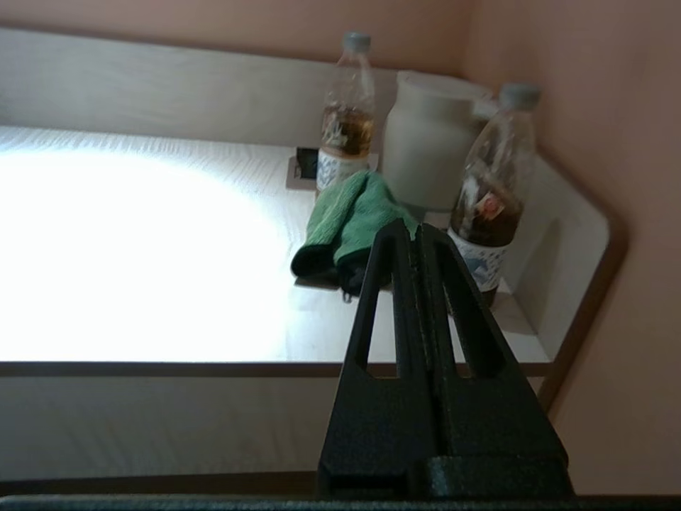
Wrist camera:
1. Identify the one closer to the camera: the spot at 125,459 or the spot at 591,211.
The spot at 591,211 is closer to the camera.
2. Which is more close to camera, the spot at 286,35 or the spot at 99,479?
The spot at 99,479.
3. In three-dimensional space, how far apart are the spot at 128,84 and the spot at 99,479? Roughly is fine.
59 cm or so.
4. Could you estimate how far the spot at 128,84 is from the camera? Roughly is fine.
Around 77 cm.
